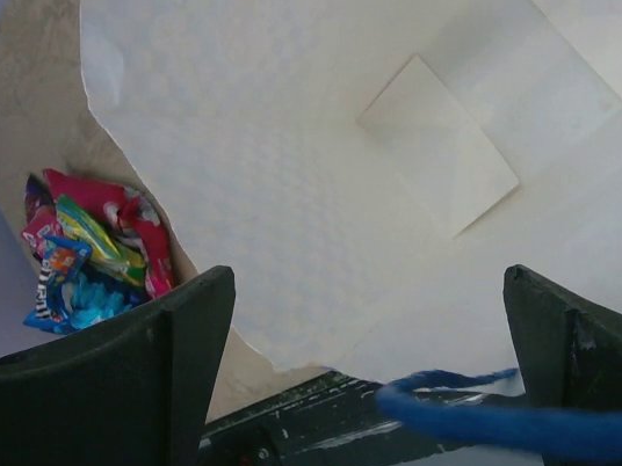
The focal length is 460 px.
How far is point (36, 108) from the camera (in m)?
0.701
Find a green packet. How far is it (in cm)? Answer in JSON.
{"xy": [113, 259], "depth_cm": 56.9}
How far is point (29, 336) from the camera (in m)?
0.795
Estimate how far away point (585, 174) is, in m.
0.374
